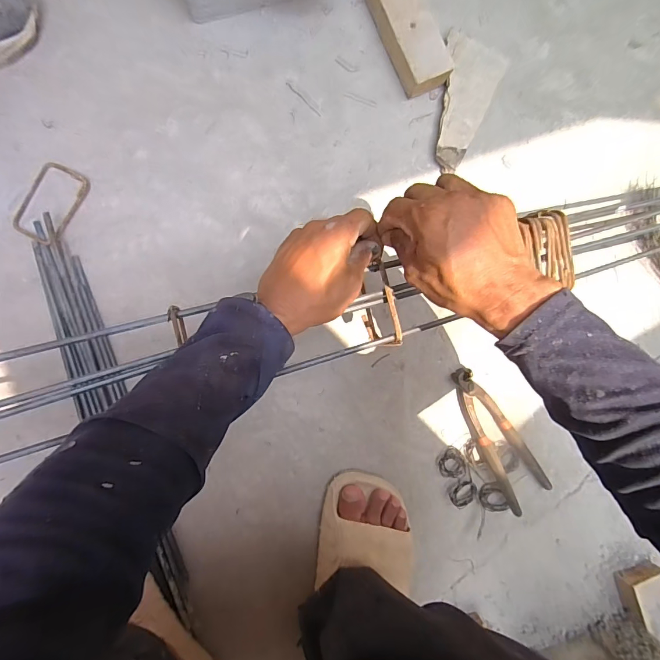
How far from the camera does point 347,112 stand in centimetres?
52.1

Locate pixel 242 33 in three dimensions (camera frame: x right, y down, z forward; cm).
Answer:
(-11.5, -39.0, 50.2)

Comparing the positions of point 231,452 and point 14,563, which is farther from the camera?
point 231,452

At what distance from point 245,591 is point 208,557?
0.073m

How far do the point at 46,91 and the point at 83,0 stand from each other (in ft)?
0.405

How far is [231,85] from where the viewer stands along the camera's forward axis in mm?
507

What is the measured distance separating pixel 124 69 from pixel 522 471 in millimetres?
779

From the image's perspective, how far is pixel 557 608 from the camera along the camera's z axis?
57.5 cm

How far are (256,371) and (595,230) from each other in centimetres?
54.8

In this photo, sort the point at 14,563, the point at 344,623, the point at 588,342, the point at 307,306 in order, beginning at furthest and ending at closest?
the point at 344,623
the point at 307,306
the point at 588,342
the point at 14,563

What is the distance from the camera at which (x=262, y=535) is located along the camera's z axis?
21.21 inches

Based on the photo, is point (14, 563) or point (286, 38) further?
point (286, 38)

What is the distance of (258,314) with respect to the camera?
11.44 inches

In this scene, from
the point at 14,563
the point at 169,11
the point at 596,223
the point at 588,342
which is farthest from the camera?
the point at 596,223

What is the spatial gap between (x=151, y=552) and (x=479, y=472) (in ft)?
1.544

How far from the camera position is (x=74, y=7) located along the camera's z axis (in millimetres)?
483

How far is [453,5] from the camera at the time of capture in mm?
528

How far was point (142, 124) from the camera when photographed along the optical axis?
1.645 ft

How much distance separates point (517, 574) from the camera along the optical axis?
0.574 metres

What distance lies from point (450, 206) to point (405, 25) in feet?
1.180

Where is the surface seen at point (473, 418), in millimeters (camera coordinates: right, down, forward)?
(204, 126, 544)

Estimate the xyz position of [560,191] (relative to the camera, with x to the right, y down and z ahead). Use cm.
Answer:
(33.8, -20.3, 56.0)
